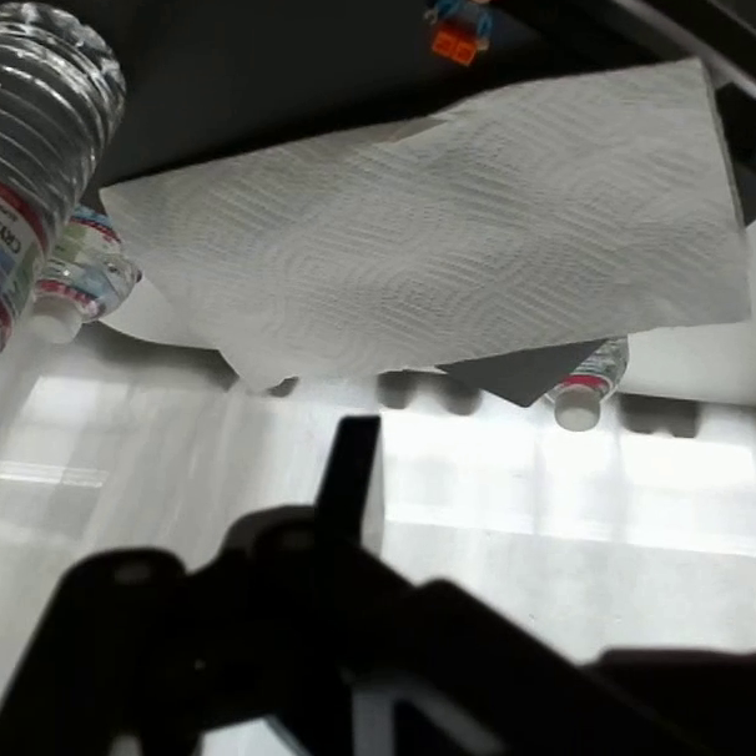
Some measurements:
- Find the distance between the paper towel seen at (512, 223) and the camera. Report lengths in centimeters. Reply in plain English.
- From the lens, the paper towel seen at (512, 223) is about 41.1 cm away.
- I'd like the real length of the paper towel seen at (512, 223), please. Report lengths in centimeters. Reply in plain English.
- The estimated length of the paper towel seen at (512, 223) is 28.0 cm.
